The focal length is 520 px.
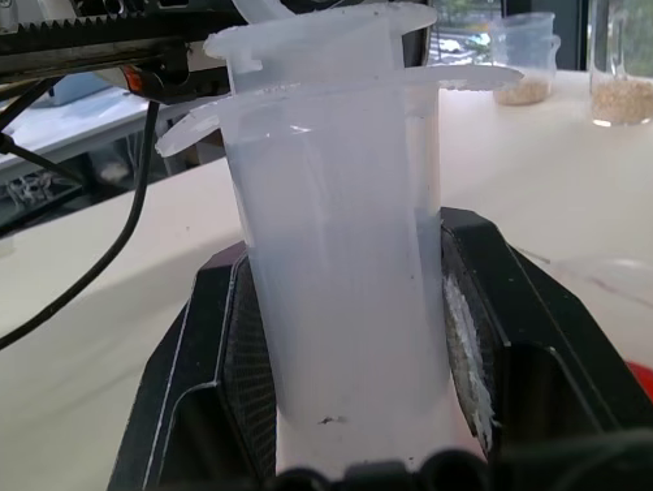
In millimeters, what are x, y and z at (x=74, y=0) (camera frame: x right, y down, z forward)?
(-63, -61, 122)

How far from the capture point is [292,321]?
0.082 meters

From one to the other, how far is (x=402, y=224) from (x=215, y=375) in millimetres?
35

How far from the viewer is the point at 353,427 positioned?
0.087m

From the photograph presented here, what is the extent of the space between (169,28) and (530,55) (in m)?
0.592

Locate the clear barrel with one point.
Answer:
[340, 254]

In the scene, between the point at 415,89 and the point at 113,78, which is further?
the point at 113,78

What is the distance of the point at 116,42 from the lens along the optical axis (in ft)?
0.314

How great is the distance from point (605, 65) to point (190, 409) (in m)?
0.558

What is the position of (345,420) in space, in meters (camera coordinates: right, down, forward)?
(0.003, 0.029, 0.086)

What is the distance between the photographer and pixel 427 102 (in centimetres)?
7.5

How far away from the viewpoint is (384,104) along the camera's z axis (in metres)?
0.072

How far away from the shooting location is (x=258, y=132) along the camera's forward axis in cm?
7.4

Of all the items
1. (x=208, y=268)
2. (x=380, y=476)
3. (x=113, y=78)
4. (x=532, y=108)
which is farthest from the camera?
(x=532, y=108)

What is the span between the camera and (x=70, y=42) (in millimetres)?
92

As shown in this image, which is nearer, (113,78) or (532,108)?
(113,78)

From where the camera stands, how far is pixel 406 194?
7.7 centimetres

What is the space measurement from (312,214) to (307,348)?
22mm
